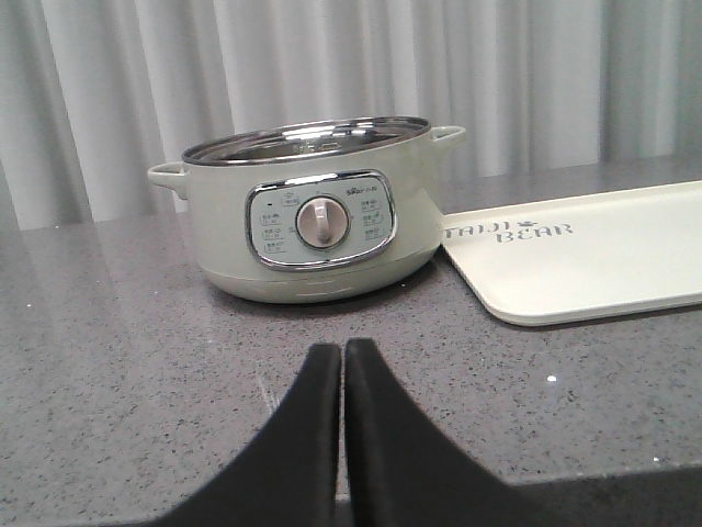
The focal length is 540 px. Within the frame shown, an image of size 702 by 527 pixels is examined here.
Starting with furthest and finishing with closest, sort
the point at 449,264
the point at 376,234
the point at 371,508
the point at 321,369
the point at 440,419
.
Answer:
the point at 449,264 → the point at 376,234 → the point at 440,419 → the point at 321,369 → the point at 371,508

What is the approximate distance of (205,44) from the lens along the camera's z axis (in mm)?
848

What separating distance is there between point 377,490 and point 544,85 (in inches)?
34.63

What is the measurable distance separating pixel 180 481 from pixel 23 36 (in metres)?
0.818

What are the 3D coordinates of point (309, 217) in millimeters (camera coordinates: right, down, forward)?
(-21, -18, 408)

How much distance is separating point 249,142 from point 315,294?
9.01 inches

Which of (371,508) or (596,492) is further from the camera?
(596,492)

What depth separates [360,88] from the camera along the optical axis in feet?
2.802

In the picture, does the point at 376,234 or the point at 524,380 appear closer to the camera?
the point at 524,380

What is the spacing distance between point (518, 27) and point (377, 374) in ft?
2.738

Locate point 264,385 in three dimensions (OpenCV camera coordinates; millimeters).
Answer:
(-48, 96, 363)

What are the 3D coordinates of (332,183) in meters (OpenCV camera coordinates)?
(-0.004, -0.043, 0.409)

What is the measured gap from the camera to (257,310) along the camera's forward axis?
478 mm

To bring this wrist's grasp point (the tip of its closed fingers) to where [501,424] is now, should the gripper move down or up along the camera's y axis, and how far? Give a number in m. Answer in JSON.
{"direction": "down", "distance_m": 0.069}

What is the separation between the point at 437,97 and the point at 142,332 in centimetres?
58.8

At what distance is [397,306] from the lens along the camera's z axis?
448 mm

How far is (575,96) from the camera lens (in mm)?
831

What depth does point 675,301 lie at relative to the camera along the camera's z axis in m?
0.382

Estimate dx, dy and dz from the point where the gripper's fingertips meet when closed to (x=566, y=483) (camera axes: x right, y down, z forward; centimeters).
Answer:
(10.7, 8.4, 13.9)

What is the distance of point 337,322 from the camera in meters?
0.435

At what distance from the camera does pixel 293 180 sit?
0.409 m

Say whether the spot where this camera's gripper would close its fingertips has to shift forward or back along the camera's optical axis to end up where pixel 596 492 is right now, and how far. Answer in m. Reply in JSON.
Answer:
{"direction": "forward", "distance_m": 0.140}

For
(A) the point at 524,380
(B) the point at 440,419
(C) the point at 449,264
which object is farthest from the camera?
(C) the point at 449,264

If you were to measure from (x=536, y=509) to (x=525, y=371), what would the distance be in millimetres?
299

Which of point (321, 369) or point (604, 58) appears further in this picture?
point (604, 58)

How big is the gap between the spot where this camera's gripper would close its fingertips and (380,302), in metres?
0.343

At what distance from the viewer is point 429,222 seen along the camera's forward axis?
478mm
